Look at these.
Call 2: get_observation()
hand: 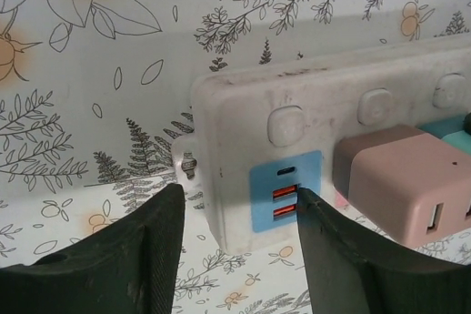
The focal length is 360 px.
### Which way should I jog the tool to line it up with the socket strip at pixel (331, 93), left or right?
Right

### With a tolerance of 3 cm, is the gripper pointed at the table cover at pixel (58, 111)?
No

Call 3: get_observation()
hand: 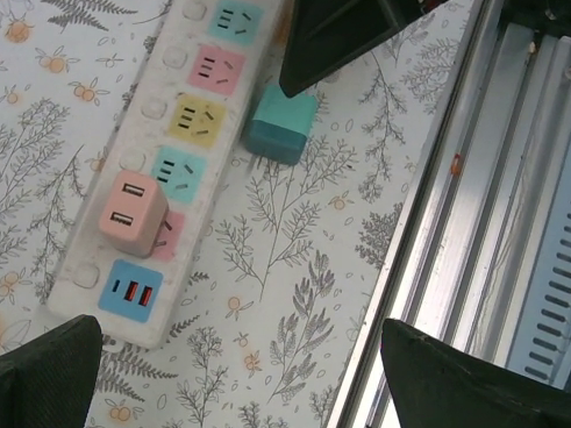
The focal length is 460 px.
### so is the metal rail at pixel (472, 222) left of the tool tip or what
No

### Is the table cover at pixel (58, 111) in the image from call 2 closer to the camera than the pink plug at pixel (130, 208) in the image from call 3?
Yes

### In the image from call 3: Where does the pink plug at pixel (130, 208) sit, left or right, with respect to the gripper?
Left

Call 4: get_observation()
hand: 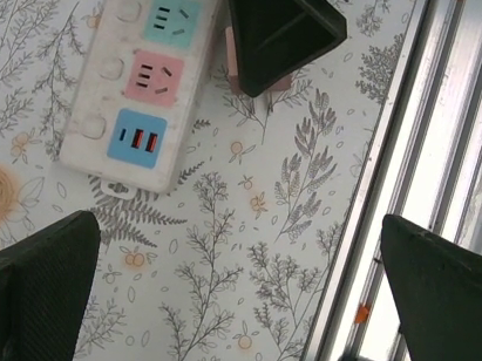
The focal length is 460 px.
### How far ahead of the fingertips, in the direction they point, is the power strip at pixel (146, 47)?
Roughly 17.9 cm

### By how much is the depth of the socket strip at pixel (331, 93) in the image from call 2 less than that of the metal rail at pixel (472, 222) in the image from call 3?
19.7 cm

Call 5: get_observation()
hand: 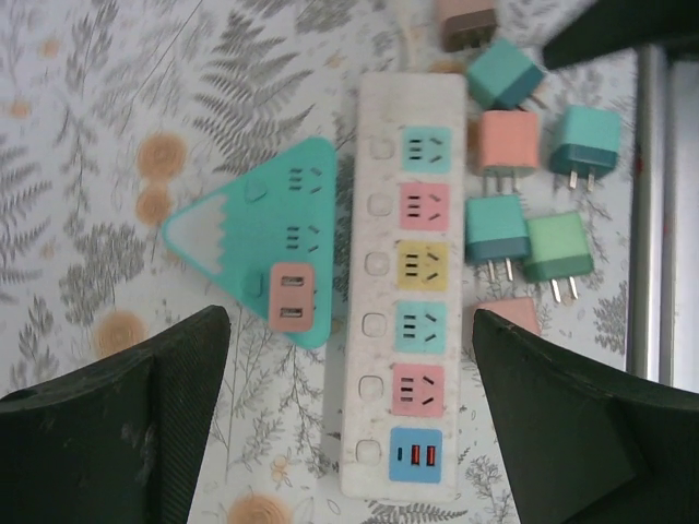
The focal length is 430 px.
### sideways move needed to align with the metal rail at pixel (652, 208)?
23.3 cm to the right

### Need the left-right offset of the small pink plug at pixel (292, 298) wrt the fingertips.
3.3 cm to the left

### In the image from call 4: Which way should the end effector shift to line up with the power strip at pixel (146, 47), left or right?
Left

